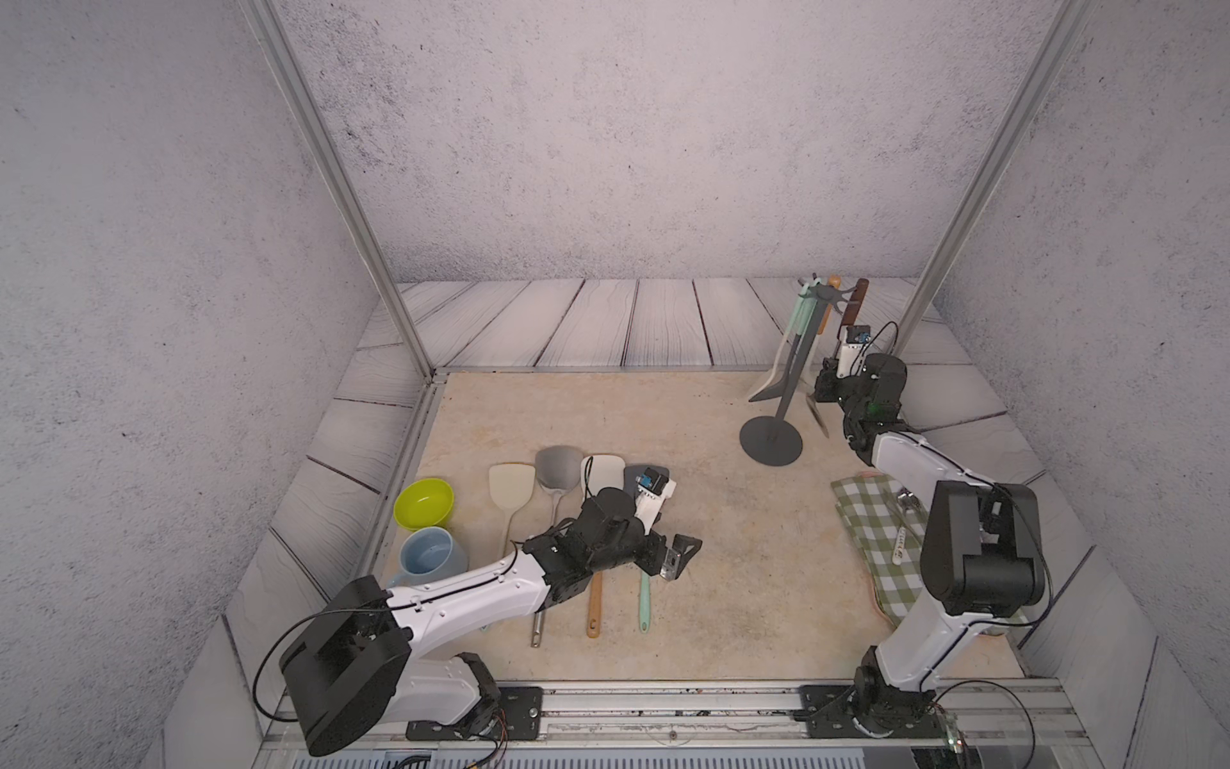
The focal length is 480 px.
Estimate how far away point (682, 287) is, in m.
1.10
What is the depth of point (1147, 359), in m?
0.63
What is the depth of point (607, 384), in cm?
121.3
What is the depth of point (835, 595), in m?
0.87
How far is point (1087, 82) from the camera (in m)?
0.71
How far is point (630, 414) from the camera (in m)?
1.15
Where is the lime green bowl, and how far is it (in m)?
(424, 502), 0.978 m
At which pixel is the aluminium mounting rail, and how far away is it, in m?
(586, 726), 0.738 m
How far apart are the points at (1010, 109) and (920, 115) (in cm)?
14.1
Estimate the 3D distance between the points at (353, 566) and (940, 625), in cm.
98.6
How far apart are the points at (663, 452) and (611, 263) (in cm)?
42.8
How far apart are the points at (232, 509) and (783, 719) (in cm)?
86.0
